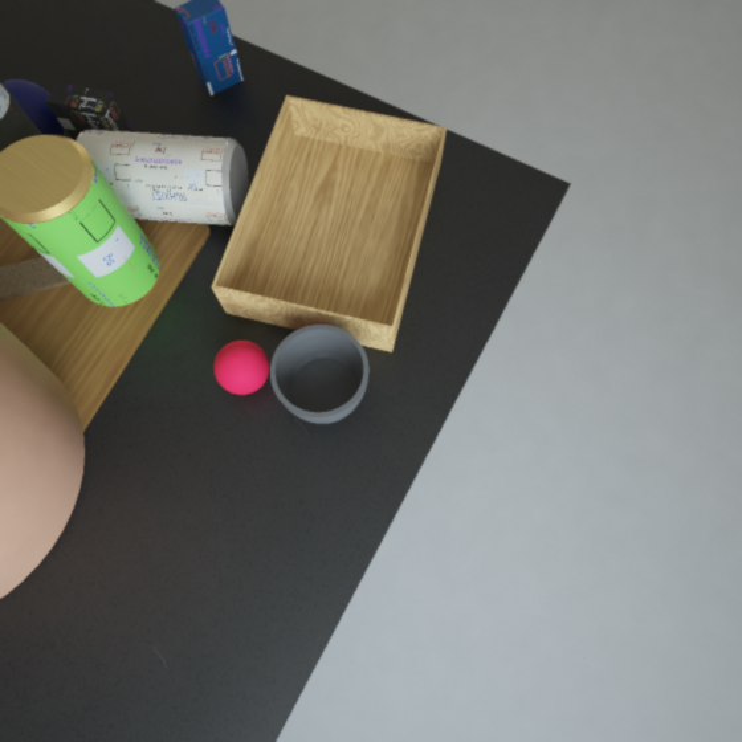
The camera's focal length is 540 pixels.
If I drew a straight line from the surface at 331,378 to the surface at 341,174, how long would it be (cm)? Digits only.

19

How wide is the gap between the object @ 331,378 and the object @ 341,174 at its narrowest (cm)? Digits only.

1

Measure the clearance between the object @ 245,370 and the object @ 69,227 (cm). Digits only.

9

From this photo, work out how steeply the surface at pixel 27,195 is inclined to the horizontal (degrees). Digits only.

0

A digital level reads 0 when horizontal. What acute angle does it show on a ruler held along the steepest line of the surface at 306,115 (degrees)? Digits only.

90

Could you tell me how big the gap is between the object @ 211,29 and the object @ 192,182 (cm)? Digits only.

9

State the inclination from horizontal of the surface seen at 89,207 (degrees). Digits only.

90

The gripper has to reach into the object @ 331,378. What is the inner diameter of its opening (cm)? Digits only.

6

